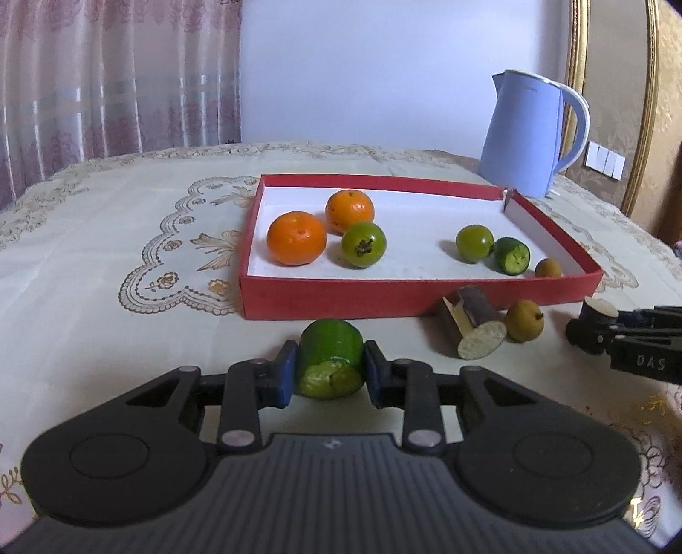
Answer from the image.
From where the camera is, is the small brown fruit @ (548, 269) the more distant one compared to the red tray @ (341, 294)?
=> yes
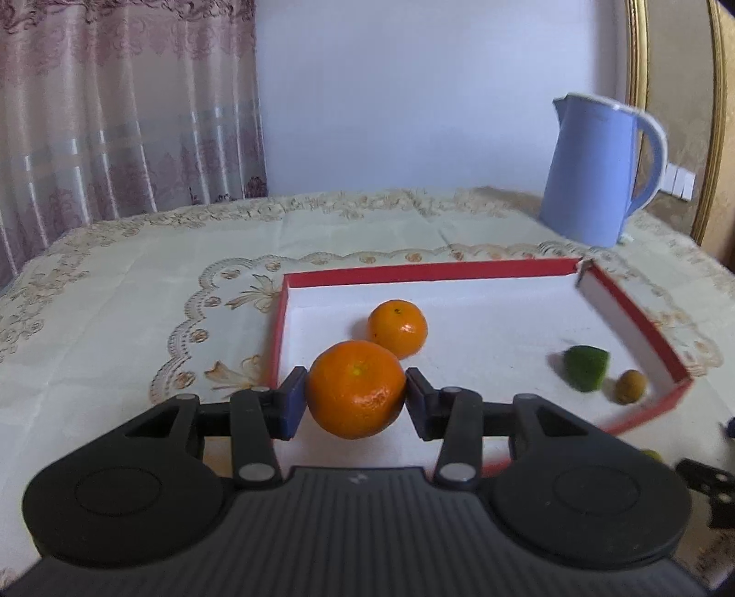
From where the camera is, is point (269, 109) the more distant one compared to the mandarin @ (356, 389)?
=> yes
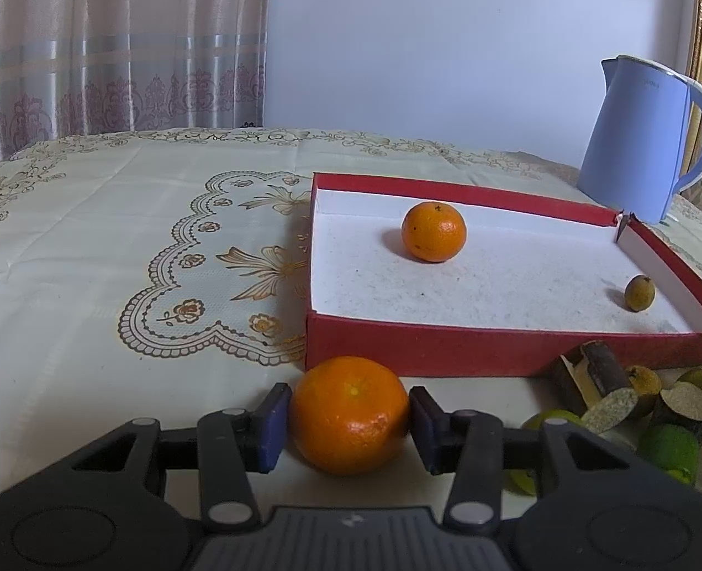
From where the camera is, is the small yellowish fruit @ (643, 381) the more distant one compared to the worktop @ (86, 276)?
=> no
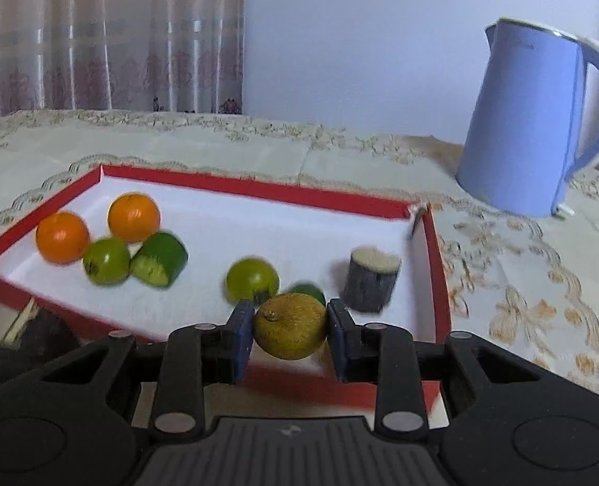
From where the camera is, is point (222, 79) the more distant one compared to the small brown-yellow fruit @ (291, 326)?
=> yes
